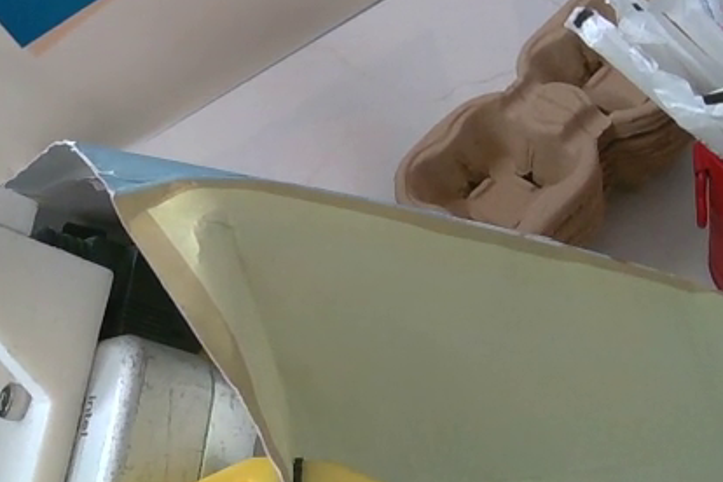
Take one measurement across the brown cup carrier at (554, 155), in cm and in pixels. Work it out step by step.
Real size ≈ 9.7 cm
Edge pixels: (496, 93), (603, 208)
Size in pixels = √((603 − 496)² + (208 − 93)²) = 157 px
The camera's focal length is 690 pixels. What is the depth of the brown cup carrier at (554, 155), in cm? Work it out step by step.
Depth = focal length × real size / size in pixels = 690 × 9.7 / 157 = 42.6 cm
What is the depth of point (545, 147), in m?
0.408
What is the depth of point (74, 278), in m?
0.095
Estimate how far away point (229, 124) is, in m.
0.703
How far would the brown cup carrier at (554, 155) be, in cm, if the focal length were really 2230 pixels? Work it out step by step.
Depth = focal length × real size / size in pixels = 2230 × 9.7 / 157 = 137.8 cm
